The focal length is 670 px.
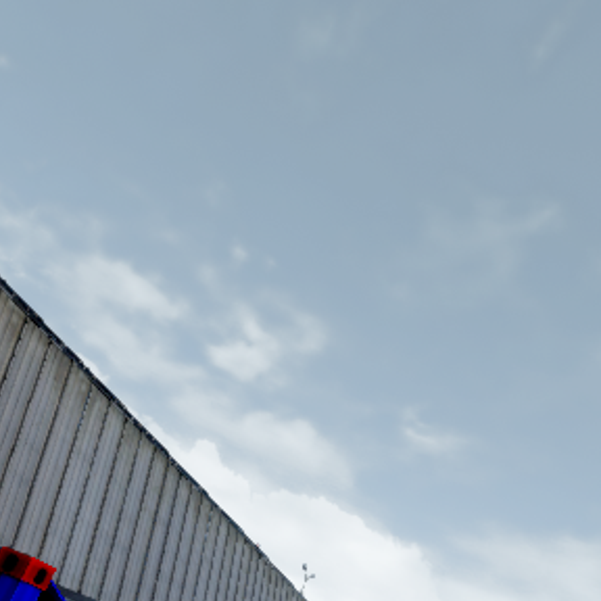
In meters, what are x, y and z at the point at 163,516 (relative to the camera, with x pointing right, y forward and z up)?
(-6.59, 30.26, -10.30)

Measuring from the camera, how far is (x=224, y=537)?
36.8 metres

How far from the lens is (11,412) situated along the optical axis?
69.8 ft

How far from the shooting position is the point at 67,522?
76.4 feet

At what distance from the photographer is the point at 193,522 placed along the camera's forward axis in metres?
33.1

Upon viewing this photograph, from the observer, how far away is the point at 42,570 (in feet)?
10.8

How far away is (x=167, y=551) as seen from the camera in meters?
30.3

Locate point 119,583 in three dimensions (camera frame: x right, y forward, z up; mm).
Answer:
(-7677, 26056, -11895)

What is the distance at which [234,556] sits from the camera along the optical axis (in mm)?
37716

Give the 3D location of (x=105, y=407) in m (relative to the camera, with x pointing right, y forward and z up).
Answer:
(-8.04, 26.60, -4.42)

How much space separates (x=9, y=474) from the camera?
20.7m

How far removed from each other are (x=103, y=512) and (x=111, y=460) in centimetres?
221

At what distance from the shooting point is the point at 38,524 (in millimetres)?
21741
